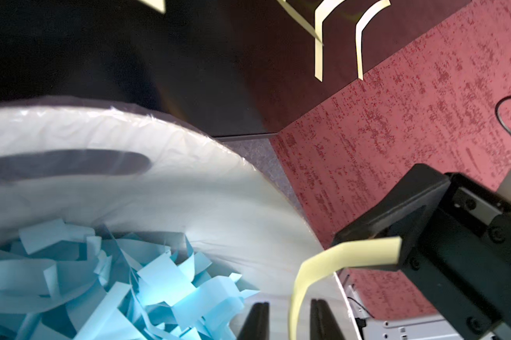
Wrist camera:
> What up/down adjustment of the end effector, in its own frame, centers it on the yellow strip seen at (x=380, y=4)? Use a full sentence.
The up/down offset of the yellow strip seen at (x=380, y=4) from the tool axis, in the end effector's frame, is 10 cm up.
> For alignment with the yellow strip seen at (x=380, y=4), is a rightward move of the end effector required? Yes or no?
yes
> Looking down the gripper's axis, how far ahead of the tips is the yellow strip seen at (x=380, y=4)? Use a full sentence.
The along-axis distance from the fingertips to the yellow strip seen at (x=380, y=4) works out to 21 cm.
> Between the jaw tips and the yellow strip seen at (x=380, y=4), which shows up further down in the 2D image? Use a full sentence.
The jaw tips are further down in the 2D image.
